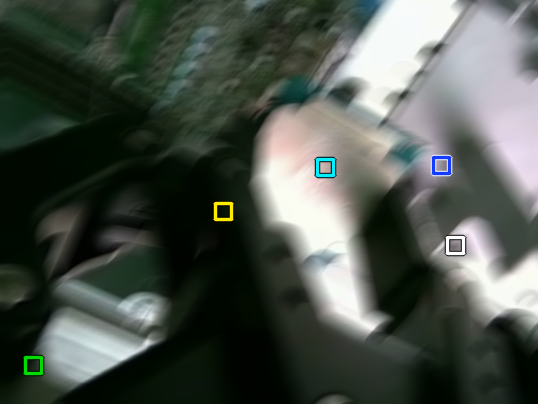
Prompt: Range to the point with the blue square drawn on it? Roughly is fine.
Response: Looks like 39 centimeters.

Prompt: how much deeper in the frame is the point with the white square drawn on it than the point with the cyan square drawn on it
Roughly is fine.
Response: Depth difference is 25 centimeters.

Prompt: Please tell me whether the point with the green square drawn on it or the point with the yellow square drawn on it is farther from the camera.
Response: My answer is the point with the yellow square drawn on it.

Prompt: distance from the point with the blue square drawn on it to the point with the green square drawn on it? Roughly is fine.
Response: It comes to 36 centimeters.

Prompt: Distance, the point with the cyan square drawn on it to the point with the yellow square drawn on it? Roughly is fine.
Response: Around 6 centimeters, point to point.

